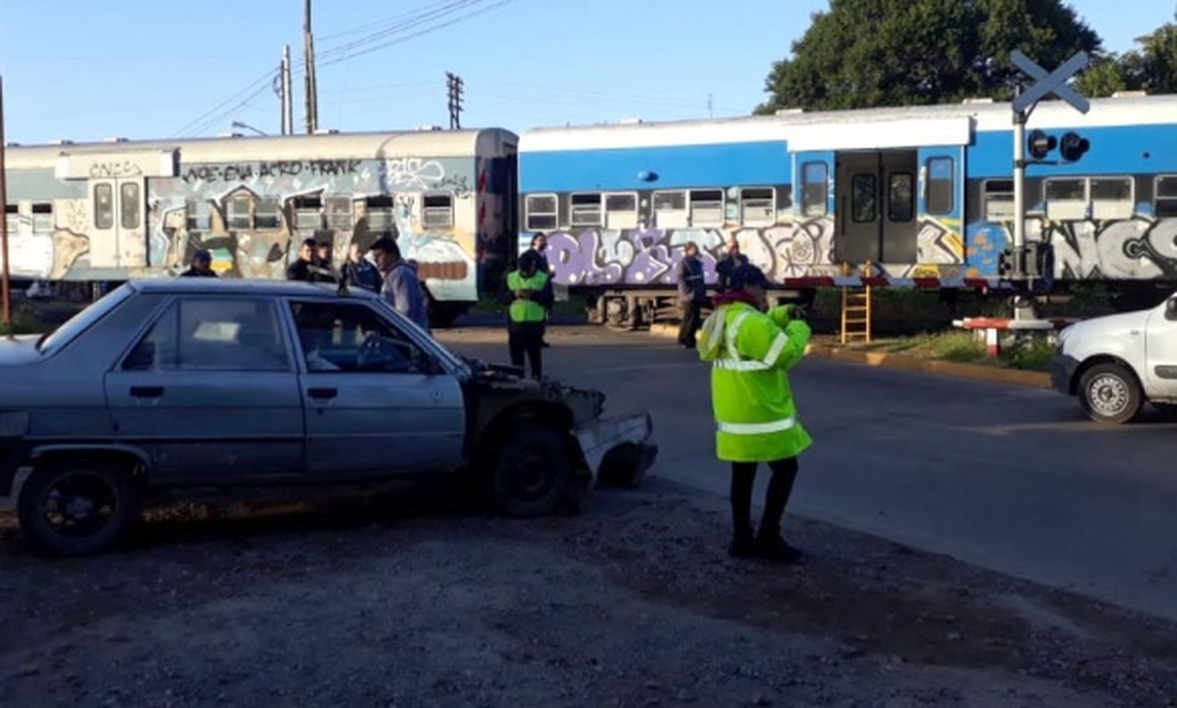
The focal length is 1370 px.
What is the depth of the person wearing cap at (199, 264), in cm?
1233.6
